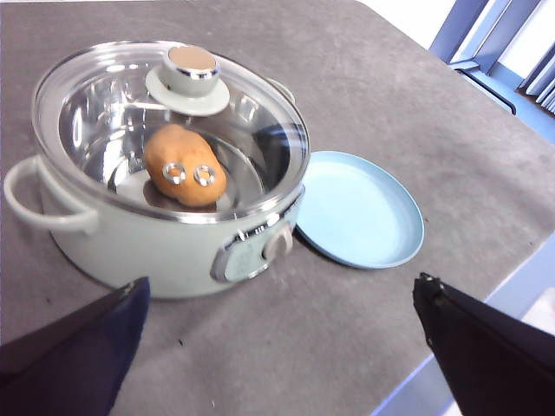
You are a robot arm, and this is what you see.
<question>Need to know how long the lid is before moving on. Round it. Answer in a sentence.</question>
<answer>I'd put the lid at 24 cm.</answer>
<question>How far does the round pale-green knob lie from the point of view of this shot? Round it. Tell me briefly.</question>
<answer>Somewhere near 32 cm.</answer>
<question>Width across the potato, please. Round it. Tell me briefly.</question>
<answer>Just about 7 cm.</answer>
